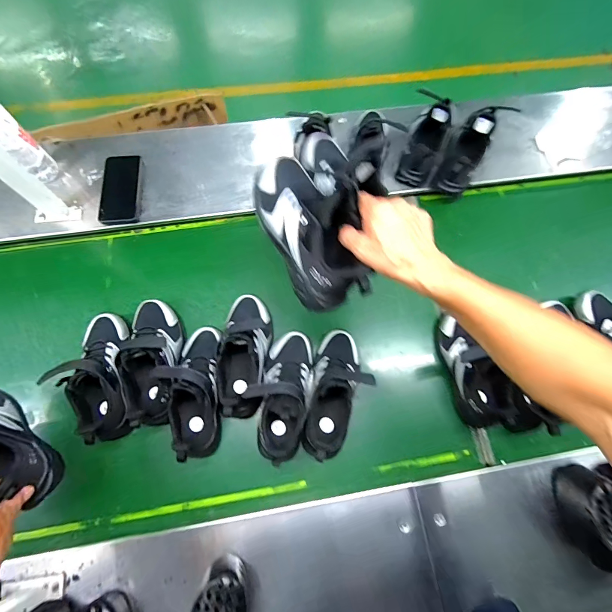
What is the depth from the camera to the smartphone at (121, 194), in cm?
70.8
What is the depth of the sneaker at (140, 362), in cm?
58.2
